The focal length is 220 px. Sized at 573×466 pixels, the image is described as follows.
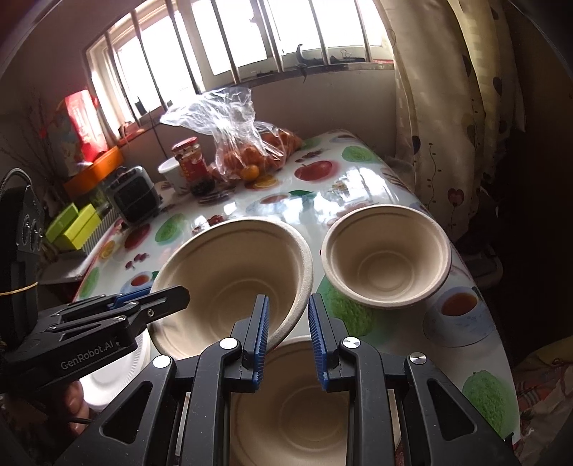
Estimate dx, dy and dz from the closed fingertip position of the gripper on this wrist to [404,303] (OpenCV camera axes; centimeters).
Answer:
(9.1, 1.0, 2.1)

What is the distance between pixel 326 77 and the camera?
0.512m

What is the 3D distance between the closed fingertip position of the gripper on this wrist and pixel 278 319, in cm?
4.0

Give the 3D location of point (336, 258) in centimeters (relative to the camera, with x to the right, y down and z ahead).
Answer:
(5.1, 1.5, 22.1)

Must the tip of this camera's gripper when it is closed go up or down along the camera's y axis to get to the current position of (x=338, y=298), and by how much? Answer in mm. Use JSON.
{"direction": "down", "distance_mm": 22}

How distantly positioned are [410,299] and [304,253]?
95 millimetres

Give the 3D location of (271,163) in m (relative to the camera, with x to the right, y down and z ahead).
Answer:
(-0.032, -0.175, 0.457)

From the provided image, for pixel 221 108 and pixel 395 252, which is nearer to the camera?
pixel 395 252

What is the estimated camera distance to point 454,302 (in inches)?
6.85

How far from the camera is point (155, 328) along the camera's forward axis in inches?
5.15

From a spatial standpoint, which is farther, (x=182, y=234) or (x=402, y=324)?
(x=182, y=234)

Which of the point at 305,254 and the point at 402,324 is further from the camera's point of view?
the point at 402,324

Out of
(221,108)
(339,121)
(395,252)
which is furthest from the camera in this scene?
(339,121)

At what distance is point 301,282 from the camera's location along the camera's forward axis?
0.441 ft

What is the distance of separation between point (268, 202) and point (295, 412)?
0.332 m

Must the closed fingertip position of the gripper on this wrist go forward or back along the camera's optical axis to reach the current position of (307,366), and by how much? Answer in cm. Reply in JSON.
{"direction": "forward", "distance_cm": 3.1}

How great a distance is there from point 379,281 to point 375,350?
16.5cm

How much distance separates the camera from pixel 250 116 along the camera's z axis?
473 millimetres

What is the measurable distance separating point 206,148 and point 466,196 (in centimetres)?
76.9

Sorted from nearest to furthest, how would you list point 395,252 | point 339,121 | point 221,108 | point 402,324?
point 402,324, point 395,252, point 221,108, point 339,121

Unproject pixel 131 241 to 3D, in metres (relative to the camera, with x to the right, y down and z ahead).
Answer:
(-0.366, -0.006, 0.432)

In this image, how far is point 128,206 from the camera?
43.6 cm

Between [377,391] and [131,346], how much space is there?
0.107 metres

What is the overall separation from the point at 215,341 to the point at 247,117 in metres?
0.496

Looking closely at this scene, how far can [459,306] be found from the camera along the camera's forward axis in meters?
0.169

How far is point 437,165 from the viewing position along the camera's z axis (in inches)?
14.88

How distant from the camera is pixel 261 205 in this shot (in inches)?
15.37
